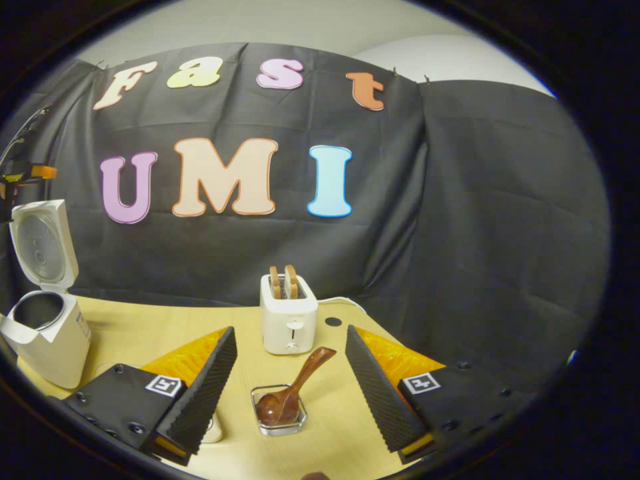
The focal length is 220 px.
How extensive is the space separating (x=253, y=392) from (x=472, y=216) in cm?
92.7

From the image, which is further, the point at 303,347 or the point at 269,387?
the point at 303,347

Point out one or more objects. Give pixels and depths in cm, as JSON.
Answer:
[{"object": "light wooden table", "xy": [160, 327], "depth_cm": 45.5}, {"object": "spoon", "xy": [293, 393], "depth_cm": 26.1}]

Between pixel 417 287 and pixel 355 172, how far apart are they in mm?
629

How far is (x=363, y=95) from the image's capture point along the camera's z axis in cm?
78.9

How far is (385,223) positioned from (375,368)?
85.3 cm

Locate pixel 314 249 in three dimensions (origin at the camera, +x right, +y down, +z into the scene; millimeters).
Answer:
(-21, 39, 826)

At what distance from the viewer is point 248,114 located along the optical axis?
65.5 centimetres

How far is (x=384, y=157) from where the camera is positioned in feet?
2.782

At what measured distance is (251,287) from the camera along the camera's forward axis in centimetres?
79.5

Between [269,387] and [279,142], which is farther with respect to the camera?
[279,142]

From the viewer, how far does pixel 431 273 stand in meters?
0.833

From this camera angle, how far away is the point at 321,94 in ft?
2.400

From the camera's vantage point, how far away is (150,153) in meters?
0.544

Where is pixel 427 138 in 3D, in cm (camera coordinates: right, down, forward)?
(53.6, -54.9, 82.6)

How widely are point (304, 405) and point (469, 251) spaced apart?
779mm

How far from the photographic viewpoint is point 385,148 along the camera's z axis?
0.849m

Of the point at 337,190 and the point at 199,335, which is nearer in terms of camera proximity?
the point at 199,335
